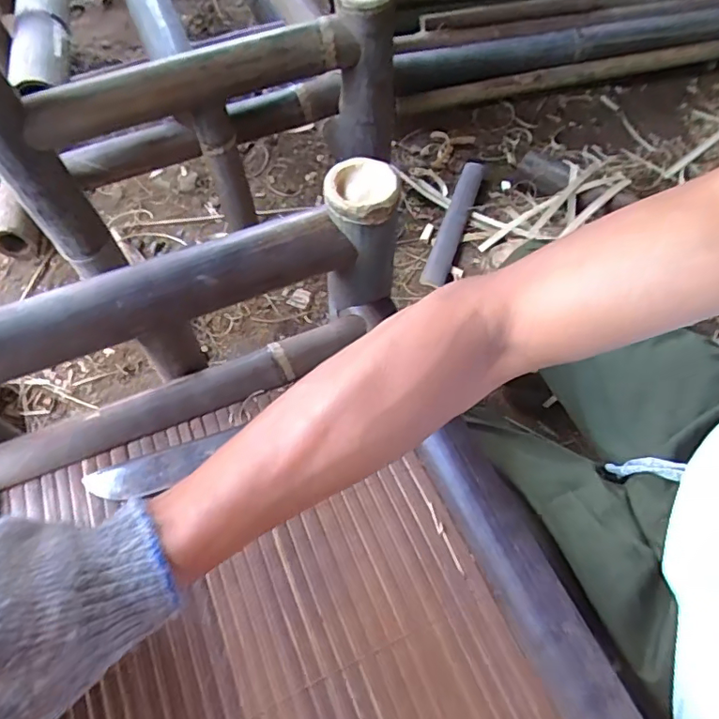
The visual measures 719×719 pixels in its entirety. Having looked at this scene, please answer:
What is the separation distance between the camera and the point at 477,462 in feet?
1.72

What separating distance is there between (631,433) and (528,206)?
61.0 cm

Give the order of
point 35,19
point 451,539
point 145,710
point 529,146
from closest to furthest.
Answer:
point 145,710 < point 451,539 < point 35,19 < point 529,146

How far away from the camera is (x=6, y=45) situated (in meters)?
0.67

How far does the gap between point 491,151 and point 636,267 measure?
1.07 m

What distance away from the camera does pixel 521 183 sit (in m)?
1.13

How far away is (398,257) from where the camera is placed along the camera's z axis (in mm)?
1043

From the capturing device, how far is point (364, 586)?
0.47 m

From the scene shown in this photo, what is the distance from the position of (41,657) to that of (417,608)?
307 mm

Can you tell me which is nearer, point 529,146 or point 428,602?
point 428,602

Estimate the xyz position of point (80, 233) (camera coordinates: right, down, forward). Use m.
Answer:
(-0.379, -0.171, 0.730)

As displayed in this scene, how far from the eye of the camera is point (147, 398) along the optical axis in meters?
0.54

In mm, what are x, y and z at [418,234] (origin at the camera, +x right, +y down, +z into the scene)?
(117, -250, 1072)

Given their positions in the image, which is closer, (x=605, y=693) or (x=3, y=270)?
(x=605, y=693)

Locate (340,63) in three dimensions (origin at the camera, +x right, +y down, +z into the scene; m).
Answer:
(-0.024, -0.374, 0.679)

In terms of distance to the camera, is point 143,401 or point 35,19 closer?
point 143,401

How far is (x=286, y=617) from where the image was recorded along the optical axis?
1.486ft

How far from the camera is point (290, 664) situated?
437 millimetres

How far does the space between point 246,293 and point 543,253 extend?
0.29m

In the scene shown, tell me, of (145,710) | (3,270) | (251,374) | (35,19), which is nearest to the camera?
(145,710)

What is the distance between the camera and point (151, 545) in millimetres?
271

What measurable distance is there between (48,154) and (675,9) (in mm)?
1433

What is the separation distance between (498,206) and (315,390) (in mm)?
914
